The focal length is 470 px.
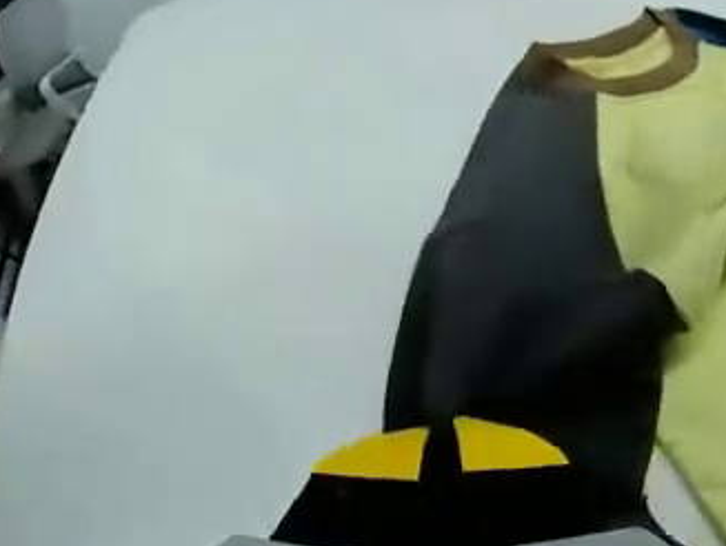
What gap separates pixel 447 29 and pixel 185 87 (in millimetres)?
244

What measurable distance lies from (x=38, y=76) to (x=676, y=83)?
2.118m

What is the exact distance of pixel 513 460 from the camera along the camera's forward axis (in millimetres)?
89

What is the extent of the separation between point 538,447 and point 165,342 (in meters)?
0.169

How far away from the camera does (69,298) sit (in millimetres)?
245

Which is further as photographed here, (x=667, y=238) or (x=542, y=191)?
(x=542, y=191)

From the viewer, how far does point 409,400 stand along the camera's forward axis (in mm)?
134

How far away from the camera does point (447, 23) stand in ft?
1.101

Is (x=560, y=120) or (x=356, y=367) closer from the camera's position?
(x=356, y=367)

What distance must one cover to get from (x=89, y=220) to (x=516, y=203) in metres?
0.280

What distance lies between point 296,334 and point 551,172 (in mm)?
127

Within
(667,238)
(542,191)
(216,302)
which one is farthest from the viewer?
(216,302)

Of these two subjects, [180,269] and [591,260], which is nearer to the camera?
[591,260]

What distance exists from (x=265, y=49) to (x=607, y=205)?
1.141 feet

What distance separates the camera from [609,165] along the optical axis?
0.608 feet

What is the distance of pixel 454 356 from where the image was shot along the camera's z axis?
13.7 centimetres

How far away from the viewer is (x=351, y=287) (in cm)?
19.3

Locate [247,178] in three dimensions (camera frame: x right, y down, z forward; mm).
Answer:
(-68, -53, 265)

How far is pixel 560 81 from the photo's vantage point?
0.234 m

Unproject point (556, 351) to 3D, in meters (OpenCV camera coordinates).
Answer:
(0.055, 0.024, 0.127)

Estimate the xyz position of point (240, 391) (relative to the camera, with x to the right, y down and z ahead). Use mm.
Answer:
(-48, 47, 176)

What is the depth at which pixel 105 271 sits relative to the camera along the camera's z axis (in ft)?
0.823

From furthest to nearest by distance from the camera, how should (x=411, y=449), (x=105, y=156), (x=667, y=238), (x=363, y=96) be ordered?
(x=105, y=156)
(x=363, y=96)
(x=667, y=238)
(x=411, y=449)
